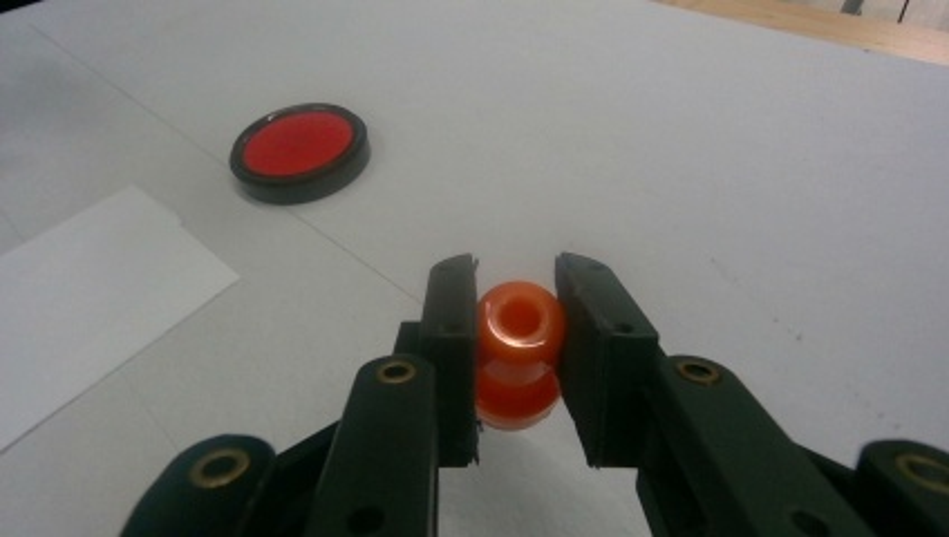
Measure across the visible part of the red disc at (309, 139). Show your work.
Physical span ~ 5.5 cm
Endpoints: (245, 158), (353, 127)
Apparent span = sqrt((353 - 245)**2 + (158 - 127)**2) = 112 px
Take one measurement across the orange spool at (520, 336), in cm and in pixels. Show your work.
Physical span ~ 3.0 cm
Endpoints: (517, 429), (523, 283)
Apparent span = sqrt((523 - 517)**2 + (429 - 283)**2) = 146 px
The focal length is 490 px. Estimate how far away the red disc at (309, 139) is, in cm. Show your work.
Depth = focal length * physical span / apparent span = 490 * 5.5 / 112 = 24.1 cm
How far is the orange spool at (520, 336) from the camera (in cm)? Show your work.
Depth = focal length * physical span / apparent span = 490 * 3.0 / 146 = 10.1 cm
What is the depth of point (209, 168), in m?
0.26
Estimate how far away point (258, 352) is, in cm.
17.8
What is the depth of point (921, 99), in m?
0.25
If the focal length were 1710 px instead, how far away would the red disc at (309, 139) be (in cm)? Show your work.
Depth = focal length * physical span / apparent span = 1710 * 5.5 / 112 = 84.0 cm
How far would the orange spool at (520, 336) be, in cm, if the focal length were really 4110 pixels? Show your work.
Depth = focal length * physical span / apparent span = 4110 * 3.0 / 146 = 84.5 cm
